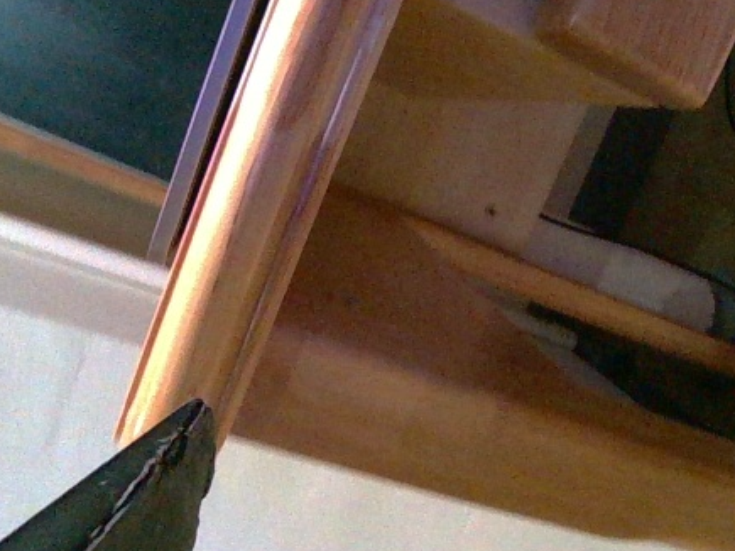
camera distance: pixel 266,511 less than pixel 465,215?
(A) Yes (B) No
A

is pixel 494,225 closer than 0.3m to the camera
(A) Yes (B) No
B

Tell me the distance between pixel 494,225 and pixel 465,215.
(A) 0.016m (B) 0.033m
B

